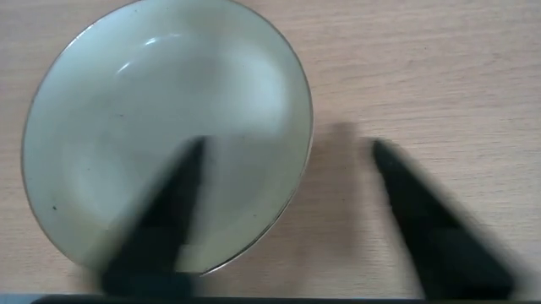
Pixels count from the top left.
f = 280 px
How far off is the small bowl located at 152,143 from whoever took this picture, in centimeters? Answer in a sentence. The distance from the camera to the small bowl located at 152,143 is 16.5 centimeters.
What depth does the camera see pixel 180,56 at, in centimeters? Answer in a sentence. The distance between the lens and pixel 180,56 is 16.8 centimeters.
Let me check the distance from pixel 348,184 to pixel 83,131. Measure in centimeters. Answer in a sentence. The distance of pixel 348,184 from pixel 83,131 is about 16.0 centimeters.
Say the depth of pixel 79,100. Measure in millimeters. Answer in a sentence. The distance between the lens and pixel 79,100 is 166 millimeters.
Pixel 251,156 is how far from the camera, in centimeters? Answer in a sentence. From where the picture was taken, pixel 251,156 is about 15.7 centimeters away.
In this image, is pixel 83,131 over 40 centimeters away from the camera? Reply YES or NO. NO
